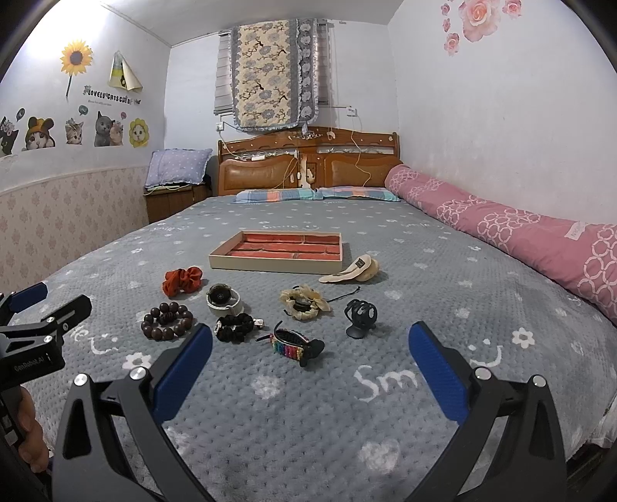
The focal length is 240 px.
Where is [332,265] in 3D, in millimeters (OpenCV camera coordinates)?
(50, 26, 524)

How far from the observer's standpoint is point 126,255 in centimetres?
64.2

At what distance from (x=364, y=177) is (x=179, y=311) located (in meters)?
1.986

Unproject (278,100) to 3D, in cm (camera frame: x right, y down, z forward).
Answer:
(-29.6, -147.0, 193.5)

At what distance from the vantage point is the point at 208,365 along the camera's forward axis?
0.848ft

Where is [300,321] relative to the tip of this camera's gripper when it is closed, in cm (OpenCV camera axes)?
(-1.6, 7.2, 24.2)

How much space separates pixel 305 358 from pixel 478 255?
631 millimetres

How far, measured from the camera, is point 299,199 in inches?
68.61

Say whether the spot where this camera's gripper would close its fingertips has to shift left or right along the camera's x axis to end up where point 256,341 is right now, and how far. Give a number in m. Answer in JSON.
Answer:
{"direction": "left", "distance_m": 0.076}

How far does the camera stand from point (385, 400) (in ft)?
0.686

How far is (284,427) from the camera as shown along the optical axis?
18.4 cm

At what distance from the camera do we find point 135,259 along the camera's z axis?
609 millimetres

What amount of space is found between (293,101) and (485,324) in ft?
7.512

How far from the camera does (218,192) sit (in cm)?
211.5

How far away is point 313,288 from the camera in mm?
476

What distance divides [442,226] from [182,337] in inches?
42.67

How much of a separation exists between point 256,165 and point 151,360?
82.17 inches

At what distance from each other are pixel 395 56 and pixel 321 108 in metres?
1.011

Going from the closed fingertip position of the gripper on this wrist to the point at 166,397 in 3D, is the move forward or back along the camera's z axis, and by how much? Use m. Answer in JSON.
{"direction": "back", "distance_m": 0.067}

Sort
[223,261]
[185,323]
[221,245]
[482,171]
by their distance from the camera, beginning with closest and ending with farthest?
[185,323], [223,261], [221,245], [482,171]

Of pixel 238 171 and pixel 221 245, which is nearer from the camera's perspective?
pixel 221 245

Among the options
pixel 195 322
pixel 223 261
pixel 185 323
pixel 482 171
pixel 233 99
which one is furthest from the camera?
pixel 233 99

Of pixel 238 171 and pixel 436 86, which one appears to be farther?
pixel 238 171

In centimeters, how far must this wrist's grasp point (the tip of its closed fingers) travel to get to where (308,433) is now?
14.2

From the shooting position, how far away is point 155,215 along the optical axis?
1951mm

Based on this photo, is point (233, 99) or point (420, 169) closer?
point (420, 169)

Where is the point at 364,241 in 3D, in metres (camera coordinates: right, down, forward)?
(0.179, -0.038, 0.754)
